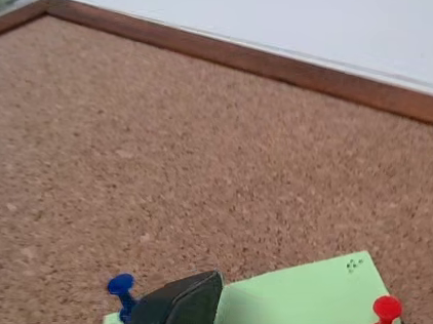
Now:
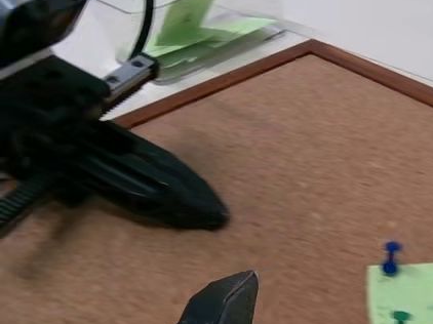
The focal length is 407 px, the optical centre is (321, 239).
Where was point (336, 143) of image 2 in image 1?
[71, 133]
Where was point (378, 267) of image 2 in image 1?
[116, 315]
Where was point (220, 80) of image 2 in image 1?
out of view
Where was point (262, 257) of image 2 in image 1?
out of view
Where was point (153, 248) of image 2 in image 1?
out of view
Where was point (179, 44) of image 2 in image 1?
out of view
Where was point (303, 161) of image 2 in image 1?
[16, 169]
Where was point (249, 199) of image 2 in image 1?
out of view
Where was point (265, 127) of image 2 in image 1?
out of view
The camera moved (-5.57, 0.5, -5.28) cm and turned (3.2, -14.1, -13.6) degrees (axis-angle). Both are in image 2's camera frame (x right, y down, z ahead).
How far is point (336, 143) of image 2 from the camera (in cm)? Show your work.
In image 1: (71, 133)
Lens distortion: small
Corrected for the turn = (71, 133) rotated by (-3.2, 14.1, 13.6) degrees = (219, 128)
Disparity in x = 219 - 336 = -117 px
Pixels from centre = 219 - 321 = -102 px
Depth = (focal length · move right - pixels from centre · move ahead) / disparity = (407 · (-5.57) - (-102) · (-5.28)) / (-117) = (-2266.99 - 538.56) / (-117) = -2805.55 / (-117) = 24.0 cm
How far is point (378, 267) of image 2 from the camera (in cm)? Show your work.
In image 1: (116, 315)
Lens distortion: small
Corrected for the turn = (116, 315) rotated by (-3.2, 14.1, 13.6) degrees = (215, 296)
Disparity in x = 215 - 378 = -163 px
Pixels from centre = 215 - 321 = -106 px
Depth = (focal length · move right - pixels from centre · move ahead) / disparity = (407 · (-5.57) - (-106) · (-5.28)) / (-163) = (-2266.99 - 559.68) / (-163) = -2826.67 / (-163) = 17.3 cm
